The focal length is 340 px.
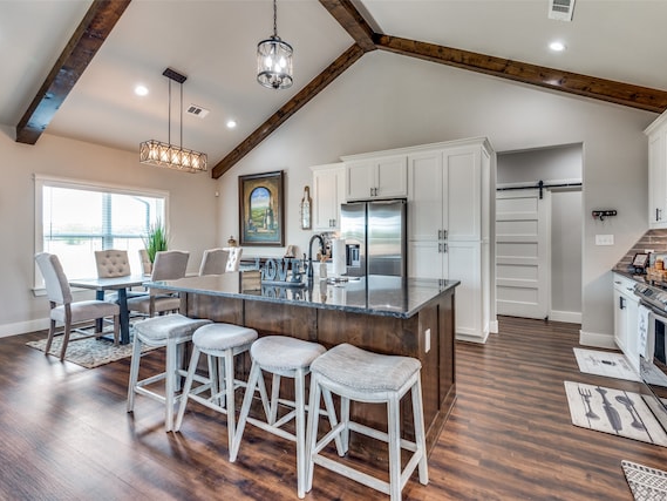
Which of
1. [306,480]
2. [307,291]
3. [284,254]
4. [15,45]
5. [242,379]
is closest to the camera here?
[306,480]

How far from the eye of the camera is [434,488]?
5.71 ft

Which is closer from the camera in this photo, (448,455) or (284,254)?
(448,455)

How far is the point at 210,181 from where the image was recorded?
23.6 ft

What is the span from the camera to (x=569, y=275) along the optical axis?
201 inches

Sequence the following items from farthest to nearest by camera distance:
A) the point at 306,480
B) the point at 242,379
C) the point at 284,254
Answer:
the point at 284,254 → the point at 242,379 → the point at 306,480

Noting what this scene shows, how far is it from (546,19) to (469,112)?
1.62m

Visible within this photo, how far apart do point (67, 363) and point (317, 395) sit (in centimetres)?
328

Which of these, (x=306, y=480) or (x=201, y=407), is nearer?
(x=306, y=480)

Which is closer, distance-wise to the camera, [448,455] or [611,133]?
[448,455]

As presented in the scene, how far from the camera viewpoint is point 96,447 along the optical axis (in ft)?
6.92

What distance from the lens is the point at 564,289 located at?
515 cm

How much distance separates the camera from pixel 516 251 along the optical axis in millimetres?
5397

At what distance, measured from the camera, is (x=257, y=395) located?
2.61 metres

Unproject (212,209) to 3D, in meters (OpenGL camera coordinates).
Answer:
(-2.54, 0.87, -7.23)

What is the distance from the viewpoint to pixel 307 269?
279 cm

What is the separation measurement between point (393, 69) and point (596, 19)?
9.05 ft

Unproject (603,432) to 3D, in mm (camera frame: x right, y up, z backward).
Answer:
(1761, -1186, -2217)

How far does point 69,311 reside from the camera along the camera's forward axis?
3.78 m

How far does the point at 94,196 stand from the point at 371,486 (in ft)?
19.3

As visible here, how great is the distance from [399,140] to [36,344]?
542cm

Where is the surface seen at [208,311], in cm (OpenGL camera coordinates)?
(-102, -50, -279)

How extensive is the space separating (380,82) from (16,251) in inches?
221
